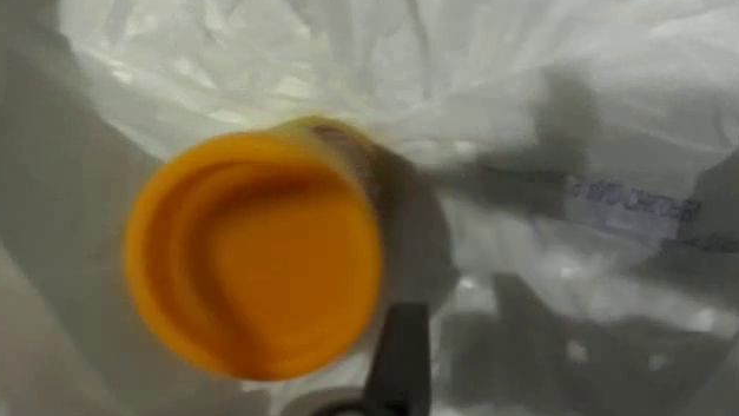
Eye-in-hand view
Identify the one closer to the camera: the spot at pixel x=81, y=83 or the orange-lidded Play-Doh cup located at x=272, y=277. The orange-lidded Play-Doh cup located at x=272, y=277.
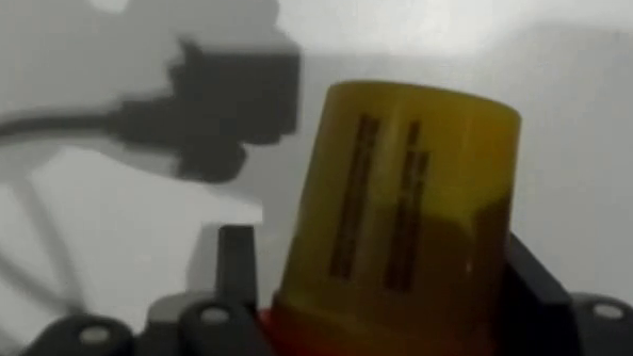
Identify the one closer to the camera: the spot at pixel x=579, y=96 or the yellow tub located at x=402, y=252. The yellow tub located at x=402, y=252.
